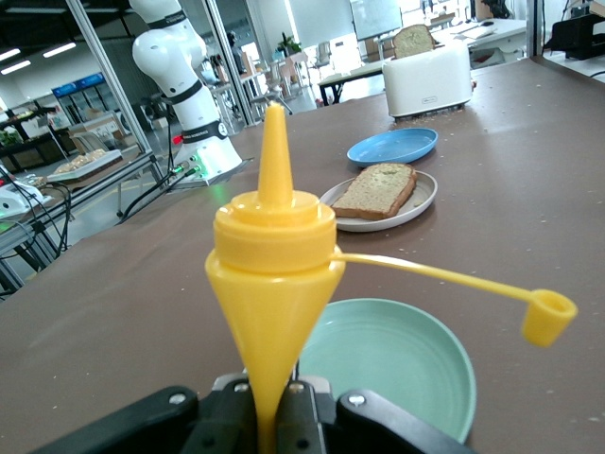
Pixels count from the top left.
Operator: If you measured straight from the surface at [492, 121] to the surface at [372, 338] with a ruler, what would you get? (in meters)
Robot: Just about 0.705 meters.
Operator: Give the 3D distance separating the surface at [423, 136] and the surface at [537, 232]. (in meters)
Robot: That's roughly 0.447 meters.
Operator: What's the camera depth reading for the surface at [492, 121]? (in meters)
Robot: 0.843 meters from the camera.
Operator: Tell me the depth offset from the surface at [537, 232] to the surface at [423, 136]. (in meters)
Robot: Something like 0.391 meters.
